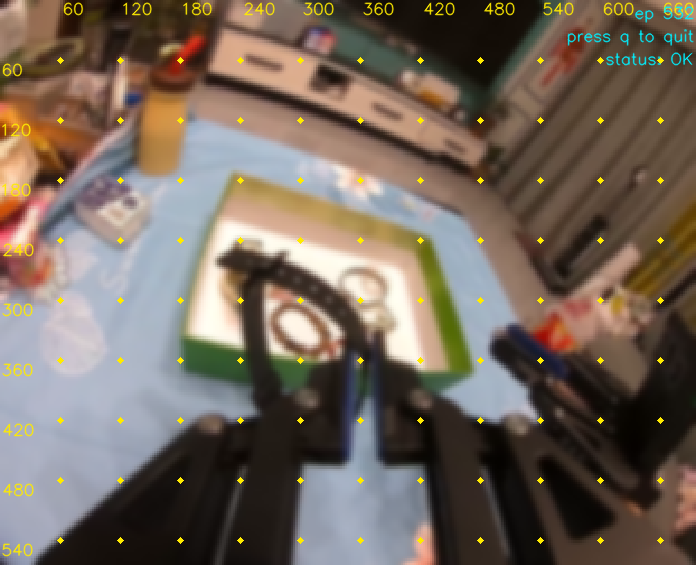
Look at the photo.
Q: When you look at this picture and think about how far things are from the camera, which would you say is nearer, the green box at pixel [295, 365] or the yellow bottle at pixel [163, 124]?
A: green box
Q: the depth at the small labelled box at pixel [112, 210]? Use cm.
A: 25.1
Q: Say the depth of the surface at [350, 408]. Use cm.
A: 8.3
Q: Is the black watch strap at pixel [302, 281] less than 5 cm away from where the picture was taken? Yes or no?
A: no
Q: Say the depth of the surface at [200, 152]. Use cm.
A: 41.3
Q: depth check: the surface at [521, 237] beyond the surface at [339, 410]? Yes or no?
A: yes
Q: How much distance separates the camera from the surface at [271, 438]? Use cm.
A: 6.4
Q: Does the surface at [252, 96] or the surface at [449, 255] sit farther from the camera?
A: surface at [252, 96]
